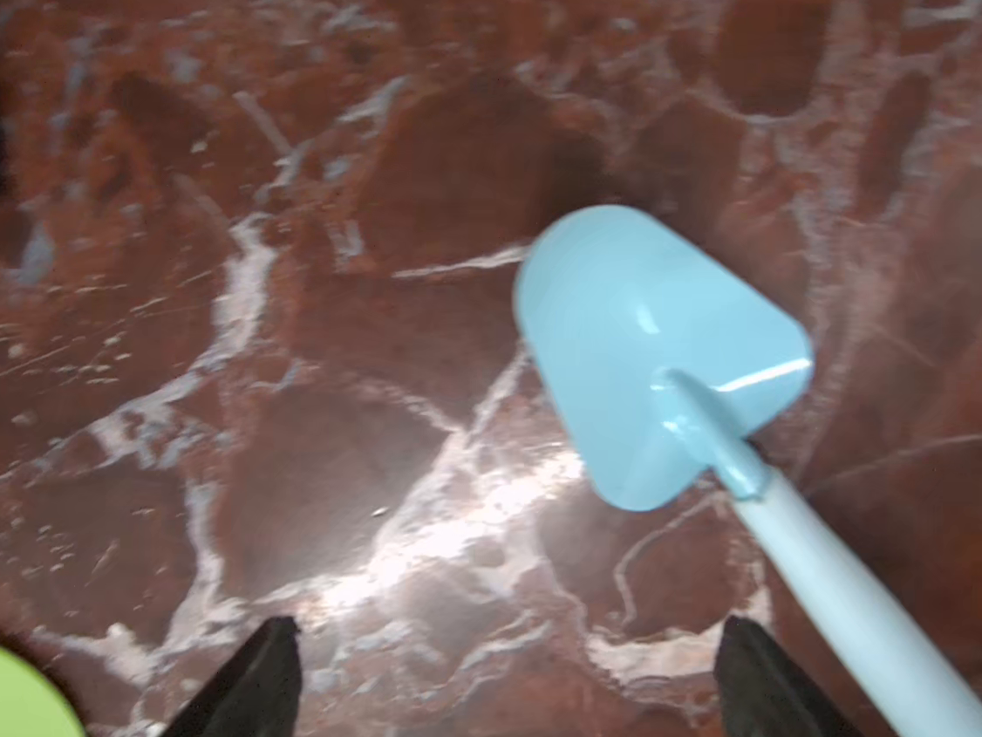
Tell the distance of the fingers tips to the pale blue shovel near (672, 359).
The pale blue shovel near (672, 359) is 9.7 centimeters away.
